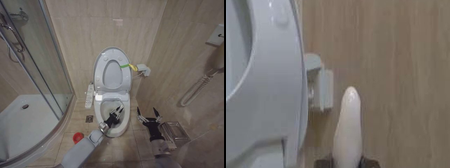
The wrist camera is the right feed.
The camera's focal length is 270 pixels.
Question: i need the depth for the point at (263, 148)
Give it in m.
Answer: Approximately 0.415 metres.

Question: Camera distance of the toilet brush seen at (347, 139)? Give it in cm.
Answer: Approximately 19.8 centimetres.

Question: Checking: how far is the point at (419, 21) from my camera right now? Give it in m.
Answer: Somewhere near 0.639 metres.

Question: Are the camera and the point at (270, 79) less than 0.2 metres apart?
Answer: no

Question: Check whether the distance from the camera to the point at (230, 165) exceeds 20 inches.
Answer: no

